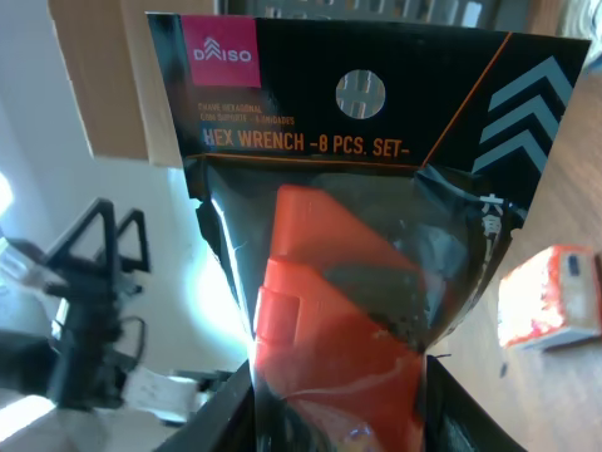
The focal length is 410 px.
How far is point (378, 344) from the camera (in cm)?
7.9
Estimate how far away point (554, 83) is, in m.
0.078
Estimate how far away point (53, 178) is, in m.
2.800
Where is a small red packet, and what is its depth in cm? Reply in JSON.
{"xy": [549, 293], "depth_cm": 23.2}
